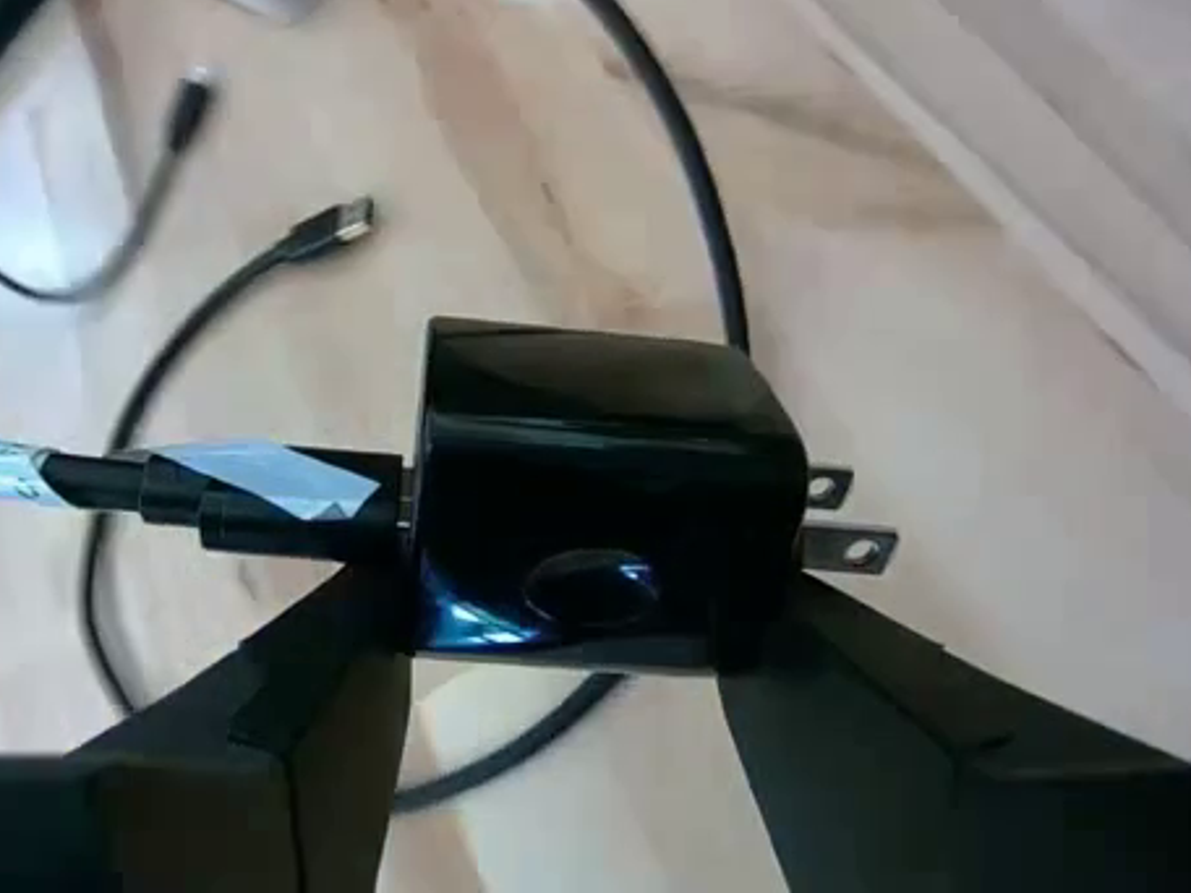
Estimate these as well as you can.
How wide does the hand have to open to take the small black connector block near (609, 489) (centimetres)? Roughly is fine. Answer in JSON.
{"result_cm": 4}
distance camera the small black connector block near (609, 489)
Report lengths in centimetres. Roughly is fine. Answer in JSON.
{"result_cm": 8}
